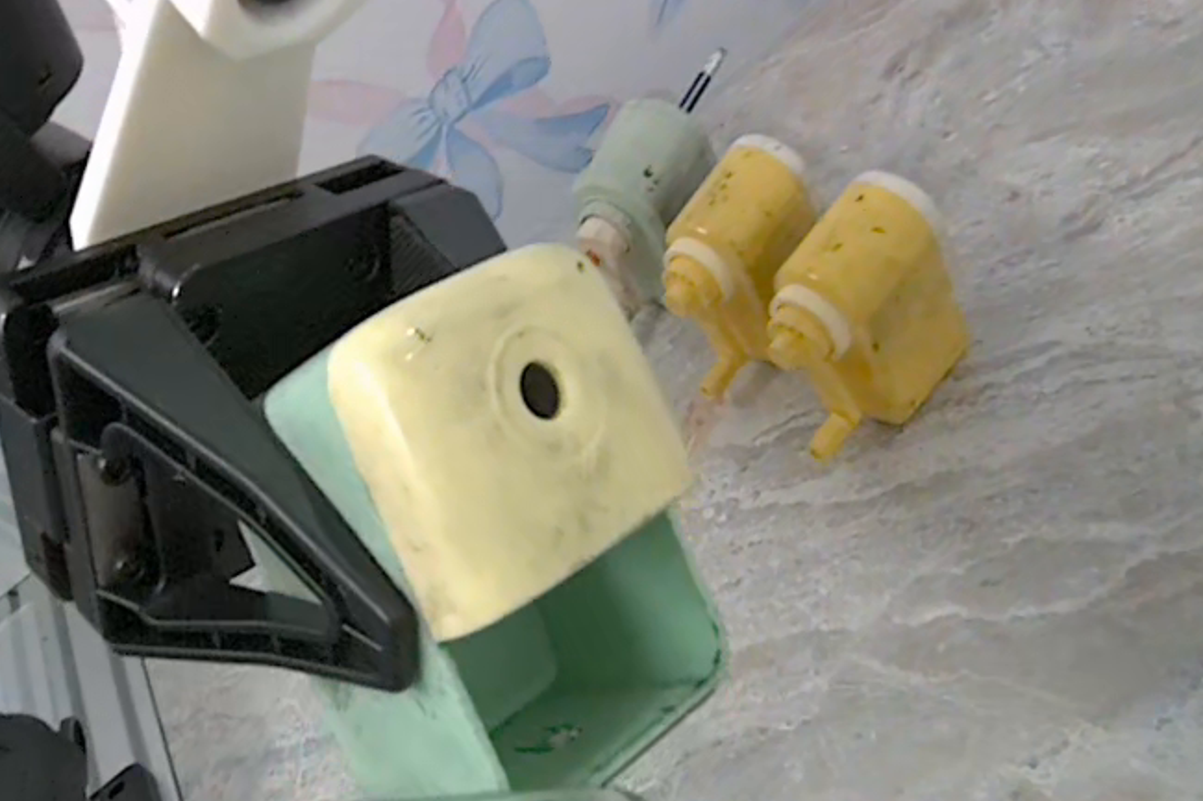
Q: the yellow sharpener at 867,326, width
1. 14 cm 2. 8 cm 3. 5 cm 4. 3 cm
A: 2. 8 cm
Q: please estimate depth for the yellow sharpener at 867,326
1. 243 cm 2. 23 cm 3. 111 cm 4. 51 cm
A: 4. 51 cm
